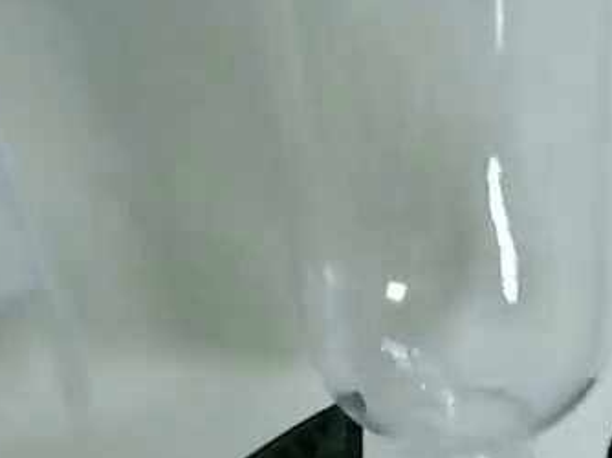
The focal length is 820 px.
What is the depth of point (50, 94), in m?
0.11
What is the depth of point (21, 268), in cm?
12.2
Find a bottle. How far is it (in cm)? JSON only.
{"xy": [424, 37], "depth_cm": 12.5}
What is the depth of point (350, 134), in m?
0.13
